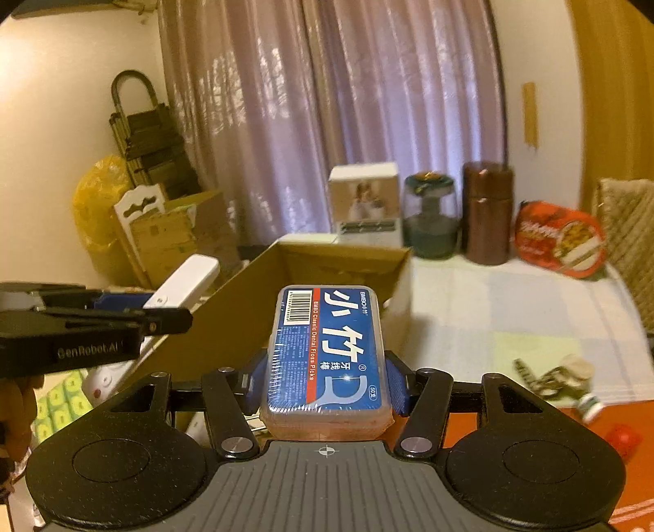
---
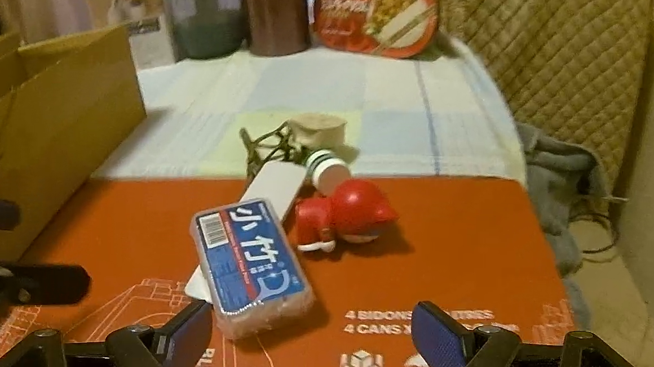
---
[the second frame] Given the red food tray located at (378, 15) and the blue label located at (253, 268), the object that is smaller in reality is the blue label.
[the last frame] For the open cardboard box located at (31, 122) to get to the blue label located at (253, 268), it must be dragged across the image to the right.
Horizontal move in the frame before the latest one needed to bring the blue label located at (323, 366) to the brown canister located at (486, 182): right.
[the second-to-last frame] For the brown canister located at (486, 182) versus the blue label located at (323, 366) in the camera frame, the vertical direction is up.
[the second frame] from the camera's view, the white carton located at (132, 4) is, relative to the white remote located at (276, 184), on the left.
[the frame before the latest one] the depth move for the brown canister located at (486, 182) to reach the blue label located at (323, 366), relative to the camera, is closer
